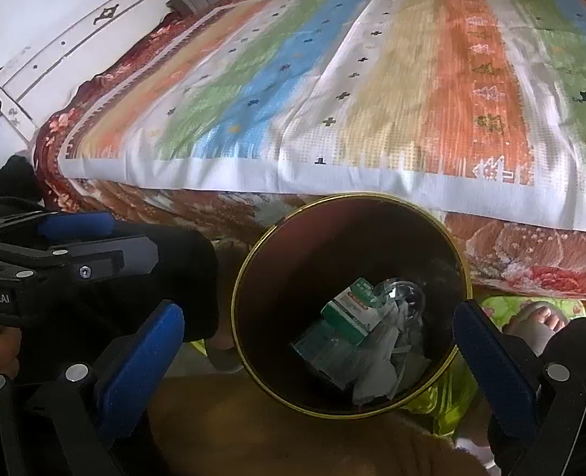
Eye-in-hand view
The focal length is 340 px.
Operator: How do the spot at 420,349 and the spot at 211,79 compare, which is closer to the camera? Answer in a sentence.
Robot: The nearer to the camera, of the spot at 420,349 and the spot at 211,79, is the spot at 420,349.
Operator: Which is the more distant of the bin at 351,303 and the spot at 220,21? Answer in a sentence.
Robot: Out of the bin at 351,303 and the spot at 220,21, the one further from the camera is the spot at 220,21.
Operator: The spot at 61,190 vs the spot at 515,173: how much deeper into the scene is the first? Answer in a sentence.
Robot: Compared with the spot at 515,173, the spot at 61,190 is farther from the lens by 0.480 meters.
